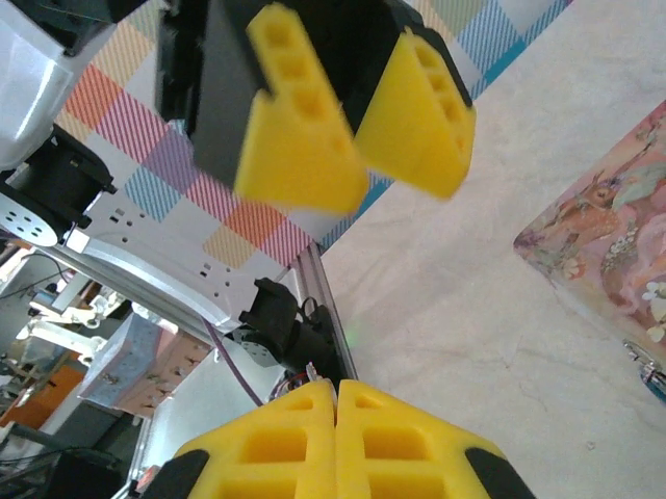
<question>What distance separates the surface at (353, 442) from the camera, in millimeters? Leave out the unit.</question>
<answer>66</answer>
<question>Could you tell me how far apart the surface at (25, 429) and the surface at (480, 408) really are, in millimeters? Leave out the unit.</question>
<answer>3473</answer>
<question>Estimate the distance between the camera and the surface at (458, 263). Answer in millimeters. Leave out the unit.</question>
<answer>481</answer>
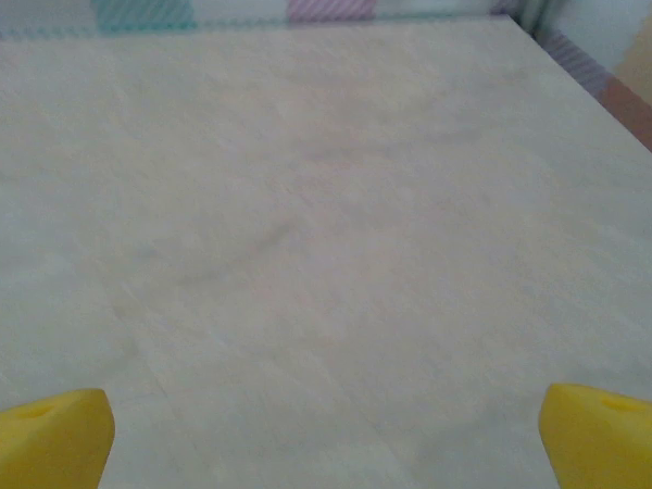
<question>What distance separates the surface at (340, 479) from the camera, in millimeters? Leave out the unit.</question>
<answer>148</answer>
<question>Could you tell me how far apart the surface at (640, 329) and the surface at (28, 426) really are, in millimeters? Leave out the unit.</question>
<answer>229</answer>
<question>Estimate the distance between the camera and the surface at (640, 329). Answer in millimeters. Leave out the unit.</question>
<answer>193</answer>
